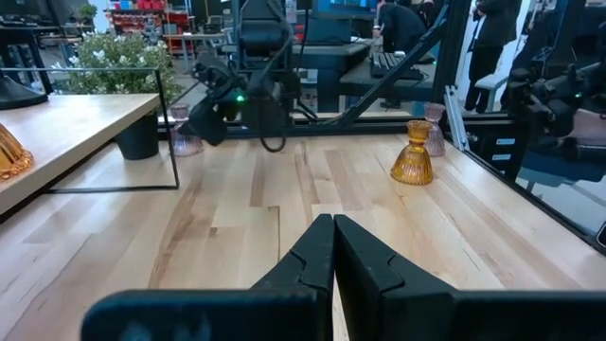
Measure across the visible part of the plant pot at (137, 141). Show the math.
True size ≈ 7.4 cm
Edge pixels: (120, 150), (157, 131)
Apparent size = √((157 - 120)² + (150 - 131)²) = 42 px
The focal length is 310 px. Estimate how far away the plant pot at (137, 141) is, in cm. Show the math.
Depth = focal length · true size / apparent size = 310 · 7.4 / 42 = 54.6 cm
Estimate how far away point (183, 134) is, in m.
0.567
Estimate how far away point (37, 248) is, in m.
0.353
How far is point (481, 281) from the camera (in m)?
0.309
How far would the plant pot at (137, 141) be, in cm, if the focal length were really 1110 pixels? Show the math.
Depth = focal length · true size / apparent size = 1110 · 7.4 / 42 = 195.6 cm
